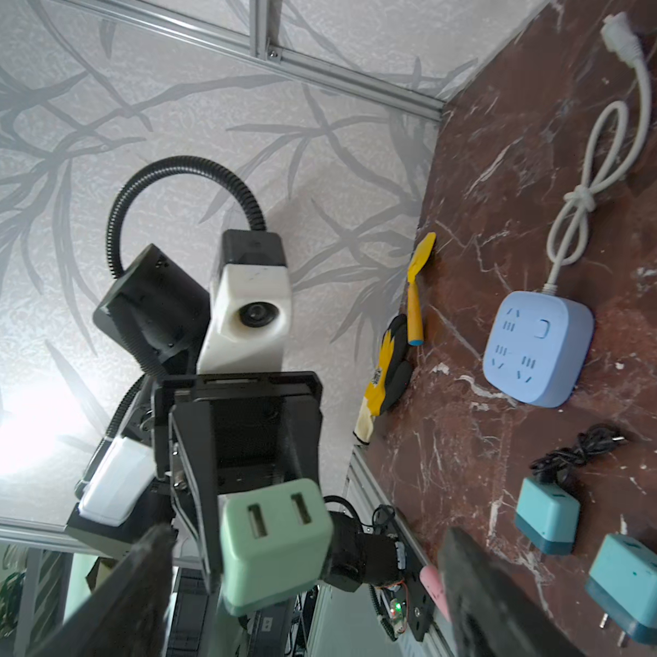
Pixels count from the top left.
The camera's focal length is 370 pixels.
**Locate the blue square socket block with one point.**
column 534, row 346

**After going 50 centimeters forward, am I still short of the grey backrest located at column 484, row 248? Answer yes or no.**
No grey backrest in view, so I can't say.

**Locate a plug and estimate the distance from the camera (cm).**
column 272, row 546, 13.3 centimeters

